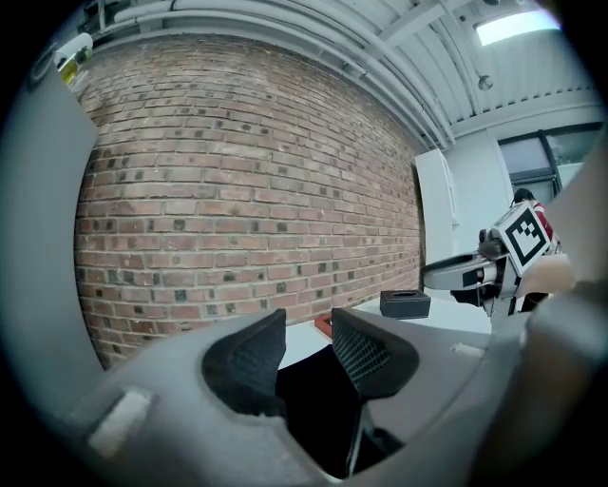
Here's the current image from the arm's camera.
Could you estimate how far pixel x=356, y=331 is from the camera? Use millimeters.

70 mm

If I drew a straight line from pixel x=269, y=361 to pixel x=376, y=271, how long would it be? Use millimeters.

876 mm

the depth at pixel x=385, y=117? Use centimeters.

101.7 cm

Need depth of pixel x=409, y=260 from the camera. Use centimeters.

105.0 cm

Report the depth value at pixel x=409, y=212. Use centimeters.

106.9 cm

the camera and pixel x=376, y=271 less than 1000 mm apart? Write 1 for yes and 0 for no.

1

